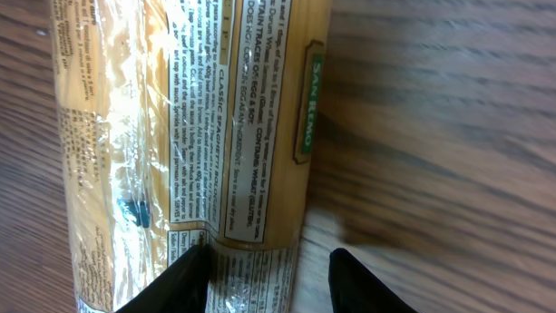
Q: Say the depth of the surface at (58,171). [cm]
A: 13.3 cm
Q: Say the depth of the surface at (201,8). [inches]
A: 2.9 in
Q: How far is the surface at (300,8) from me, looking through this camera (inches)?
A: 3.0 in
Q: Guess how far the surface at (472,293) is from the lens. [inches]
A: 3.9 in
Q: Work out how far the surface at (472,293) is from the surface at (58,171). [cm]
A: 17.4 cm
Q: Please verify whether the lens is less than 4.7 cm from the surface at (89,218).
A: nope
